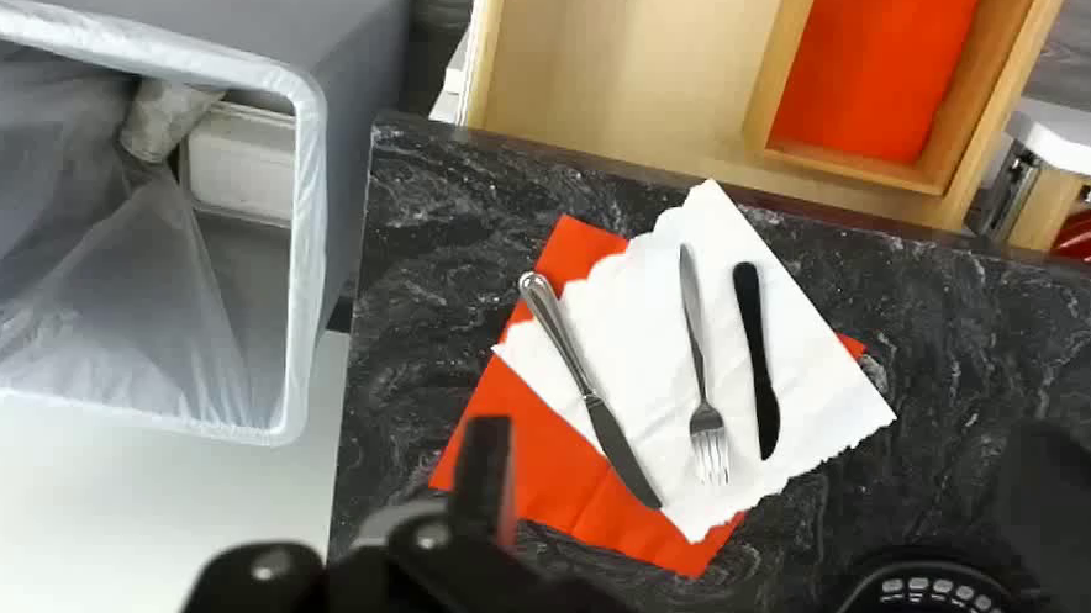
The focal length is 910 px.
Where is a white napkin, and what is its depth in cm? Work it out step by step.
Location: (621, 304)
Endpoints: (625, 429), (804, 296)
Size in the image = √((804 - 625)² + (429 - 296)²) = 223 px
Physical size ≈ 16.5 cm
Depth = focal length · physical size / size in the image = 910 · 16.5 / 223 = 67.3 cm
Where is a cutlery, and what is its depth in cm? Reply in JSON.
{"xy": [710, 439], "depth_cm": 69.4}
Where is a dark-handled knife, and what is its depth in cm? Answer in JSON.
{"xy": [748, 285], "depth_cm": 62.8}
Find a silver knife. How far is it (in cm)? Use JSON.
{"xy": [539, 300], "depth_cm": 62.8}
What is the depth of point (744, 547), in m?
0.76
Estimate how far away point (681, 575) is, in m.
0.77
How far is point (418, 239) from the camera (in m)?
0.61
